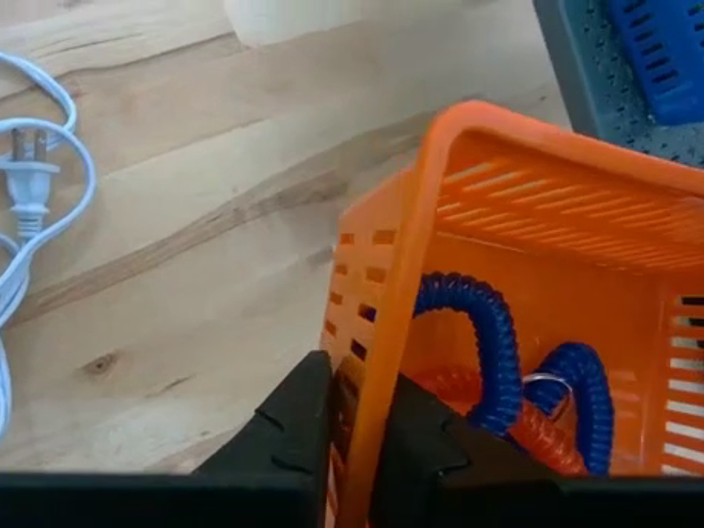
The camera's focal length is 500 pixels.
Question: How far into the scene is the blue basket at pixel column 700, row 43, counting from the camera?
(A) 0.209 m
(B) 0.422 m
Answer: A

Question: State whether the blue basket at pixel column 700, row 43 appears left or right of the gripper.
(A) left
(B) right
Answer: B

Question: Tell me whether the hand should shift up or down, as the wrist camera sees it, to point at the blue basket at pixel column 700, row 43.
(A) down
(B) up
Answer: B

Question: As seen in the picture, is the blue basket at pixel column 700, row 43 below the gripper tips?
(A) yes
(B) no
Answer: B

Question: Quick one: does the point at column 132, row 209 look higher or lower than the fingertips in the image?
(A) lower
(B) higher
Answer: B

